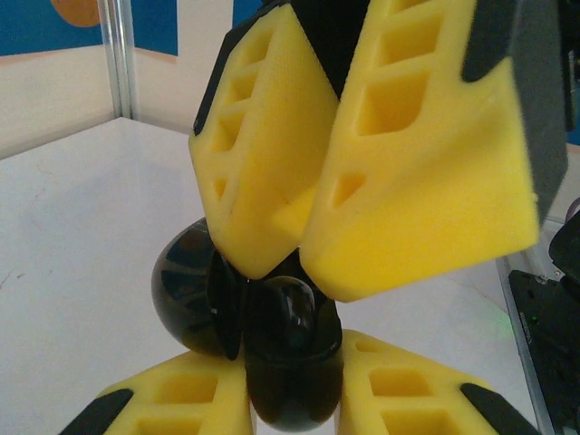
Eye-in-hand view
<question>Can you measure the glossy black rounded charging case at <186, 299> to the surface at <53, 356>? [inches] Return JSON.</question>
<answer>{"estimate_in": 11.4}</answer>
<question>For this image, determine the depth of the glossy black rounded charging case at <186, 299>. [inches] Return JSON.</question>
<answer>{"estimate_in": 2.6}</answer>
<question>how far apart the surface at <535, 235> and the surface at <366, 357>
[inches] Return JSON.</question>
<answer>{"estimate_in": 1.5}</answer>
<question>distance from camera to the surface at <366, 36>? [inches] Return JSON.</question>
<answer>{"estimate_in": 2.5}</answer>
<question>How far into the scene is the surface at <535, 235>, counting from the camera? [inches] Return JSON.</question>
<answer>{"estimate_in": 2.2}</answer>
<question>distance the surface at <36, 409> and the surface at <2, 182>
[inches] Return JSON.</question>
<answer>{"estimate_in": 13.9}</answer>
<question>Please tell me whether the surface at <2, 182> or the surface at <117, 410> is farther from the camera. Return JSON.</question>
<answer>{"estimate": "surface at <2, 182>"}</answer>
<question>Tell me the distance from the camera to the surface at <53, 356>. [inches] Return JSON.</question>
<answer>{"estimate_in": 11.0}</answer>
